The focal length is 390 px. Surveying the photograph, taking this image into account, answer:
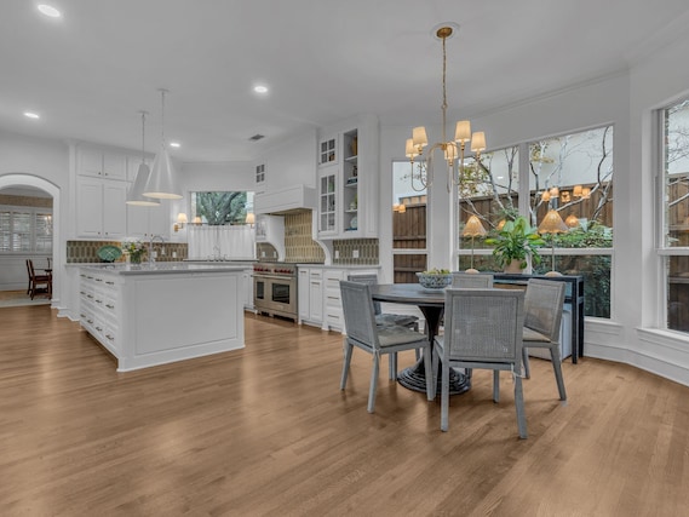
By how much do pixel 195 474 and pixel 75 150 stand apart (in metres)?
6.52

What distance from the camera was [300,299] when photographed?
5.80 metres

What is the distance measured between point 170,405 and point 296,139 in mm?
4573

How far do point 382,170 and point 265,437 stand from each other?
3.99 meters

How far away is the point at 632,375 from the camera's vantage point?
11.3ft

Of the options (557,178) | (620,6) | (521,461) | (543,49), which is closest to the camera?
(521,461)

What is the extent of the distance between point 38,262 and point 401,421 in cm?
1143

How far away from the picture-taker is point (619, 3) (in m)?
2.95

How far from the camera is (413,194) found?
17.6 feet

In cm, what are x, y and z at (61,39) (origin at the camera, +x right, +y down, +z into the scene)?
(-245, -190, 326)

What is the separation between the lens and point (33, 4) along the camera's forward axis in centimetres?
282

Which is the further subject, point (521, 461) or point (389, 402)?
point (389, 402)

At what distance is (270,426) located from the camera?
2.32 m

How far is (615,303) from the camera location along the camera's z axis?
399 cm

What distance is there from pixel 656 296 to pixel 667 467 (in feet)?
7.42

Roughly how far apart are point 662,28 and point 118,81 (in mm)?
5109

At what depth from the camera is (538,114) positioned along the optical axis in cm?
453

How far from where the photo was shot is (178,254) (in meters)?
7.66

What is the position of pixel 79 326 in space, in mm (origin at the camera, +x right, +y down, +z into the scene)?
(-3747, 956, 5326)

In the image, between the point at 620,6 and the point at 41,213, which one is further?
the point at 41,213

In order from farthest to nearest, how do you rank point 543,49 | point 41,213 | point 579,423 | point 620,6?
point 41,213 → point 543,49 → point 620,6 → point 579,423

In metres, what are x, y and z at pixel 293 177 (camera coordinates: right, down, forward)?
(-0.83, -1.30, 6.21)

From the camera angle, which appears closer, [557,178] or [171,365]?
[171,365]
